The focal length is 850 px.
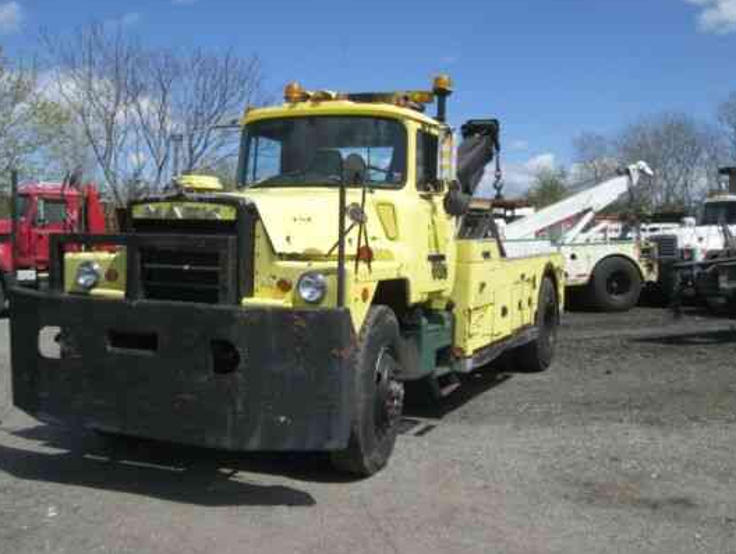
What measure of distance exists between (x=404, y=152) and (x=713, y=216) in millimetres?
13258

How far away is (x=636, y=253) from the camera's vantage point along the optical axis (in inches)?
590

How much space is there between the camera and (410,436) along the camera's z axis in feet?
22.3

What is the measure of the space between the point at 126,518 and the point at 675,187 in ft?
172

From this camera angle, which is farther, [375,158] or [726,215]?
[726,215]

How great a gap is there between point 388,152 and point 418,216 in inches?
22.1

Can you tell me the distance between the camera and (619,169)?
1618 centimetres

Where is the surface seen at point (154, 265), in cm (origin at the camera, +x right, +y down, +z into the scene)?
(-136, -7, 547)

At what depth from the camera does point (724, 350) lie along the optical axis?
1057cm

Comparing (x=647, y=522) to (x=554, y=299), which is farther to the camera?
(x=554, y=299)

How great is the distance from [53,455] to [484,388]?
4293mm

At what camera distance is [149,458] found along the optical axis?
6203 mm

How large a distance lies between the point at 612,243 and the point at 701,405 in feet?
25.0

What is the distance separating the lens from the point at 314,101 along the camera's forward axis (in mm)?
6807

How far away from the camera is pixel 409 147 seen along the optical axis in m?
6.53

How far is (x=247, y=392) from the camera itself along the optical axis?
4.93 meters

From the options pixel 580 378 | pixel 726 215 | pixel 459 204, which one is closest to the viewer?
pixel 459 204

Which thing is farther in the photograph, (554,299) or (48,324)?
(554,299)

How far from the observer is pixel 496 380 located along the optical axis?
30.3ft

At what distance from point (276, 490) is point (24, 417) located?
316cm

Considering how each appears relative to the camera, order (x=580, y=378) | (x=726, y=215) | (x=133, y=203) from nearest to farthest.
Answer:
(x=133, y=203) < (x=580, y=378) < (x=726, y=215)

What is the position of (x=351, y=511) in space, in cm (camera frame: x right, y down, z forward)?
(-9, 136, 501)

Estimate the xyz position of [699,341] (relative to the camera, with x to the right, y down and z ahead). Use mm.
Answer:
(4466, 864, 11445)
